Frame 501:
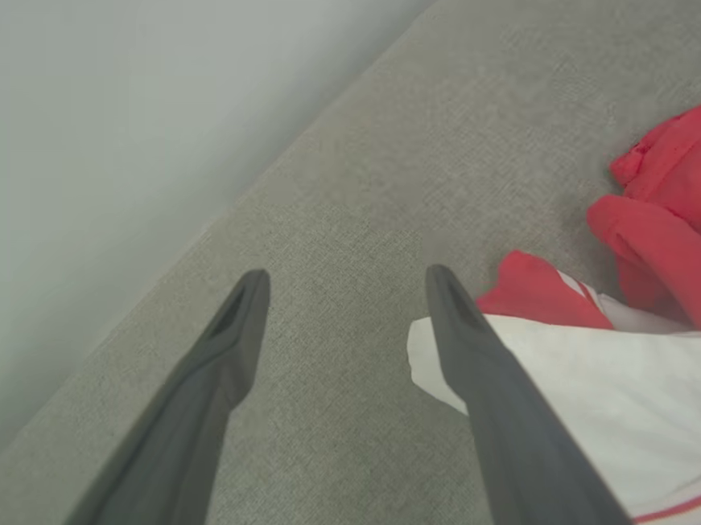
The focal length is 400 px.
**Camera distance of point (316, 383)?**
I'd say 23.3 centimeters.

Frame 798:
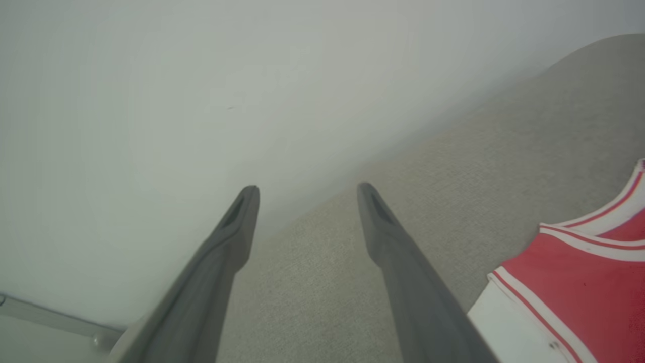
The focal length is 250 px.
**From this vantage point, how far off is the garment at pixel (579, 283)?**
20.5 centimeters from the camera.

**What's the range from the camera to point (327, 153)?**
Somewhere near 51.3 centimeters.

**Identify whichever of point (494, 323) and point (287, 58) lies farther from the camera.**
Point (287, 58).

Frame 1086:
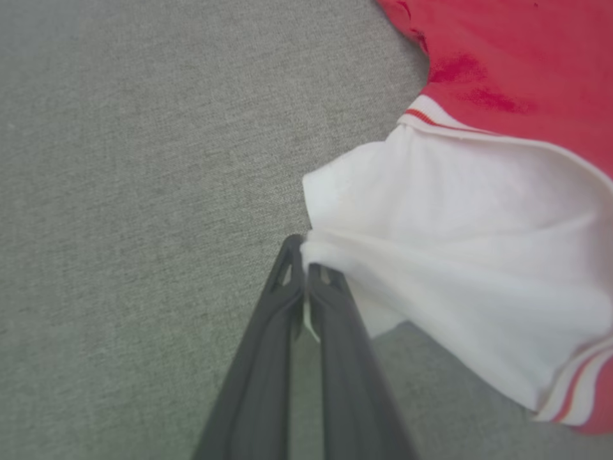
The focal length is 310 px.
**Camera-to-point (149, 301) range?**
That's 13.0 centimeters.

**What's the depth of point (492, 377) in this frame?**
Point (492, 377) sits about 11.0 centimeters away.

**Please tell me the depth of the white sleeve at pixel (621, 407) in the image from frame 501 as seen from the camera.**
Estimated at 14.4 centimeters.

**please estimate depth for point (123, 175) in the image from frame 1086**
Looks like 15.0 centimeters.

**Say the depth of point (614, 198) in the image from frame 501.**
It's 18.5 centimeters away.

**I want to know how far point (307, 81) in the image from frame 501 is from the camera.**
41.5 centimeters from the camera.

